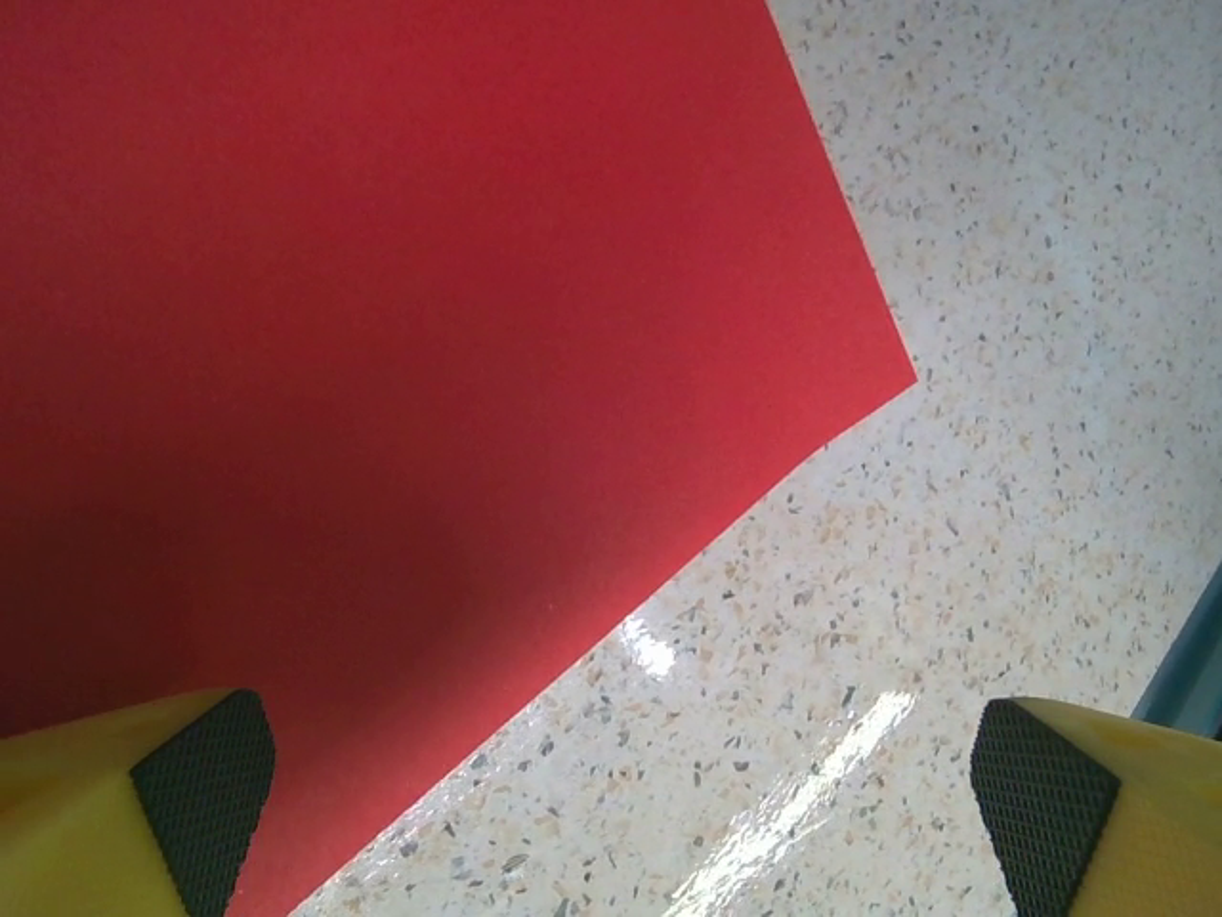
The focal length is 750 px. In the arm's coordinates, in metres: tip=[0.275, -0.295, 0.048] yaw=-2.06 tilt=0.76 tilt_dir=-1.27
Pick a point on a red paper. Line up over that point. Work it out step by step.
Red paper: pixel (422, 314)
Where the gripper would land: (495, 667)
Offset right in the image: about -0.014 m
Offset up in the image: about 0.058 m
Image right, in the arm's axes = (cos(yaw), sin(yaw)) = (cos(-2.06), sin(-2.06)) = (-0.470, -0.883)
Image up, in the arm's axes = (-sin(yaw), cos(yaw)) = (0.883, -0.470)
Move = offset right * image right + offset up * image up = -0.014 * (-0.470, -0.883) + 0.058 * (0.883, -0.470) = (0.058, -0.015) m
Goal = tip + move = (0.275, -0.295) + (0.058, -0.015) = (0.333, -0.310) m
Length of the move = sqrt(0.058^2 + (-0.015)^2) = 0.060 m
Lined up before moving (within 0.02 m)? 0.060 >= 0.02, so no
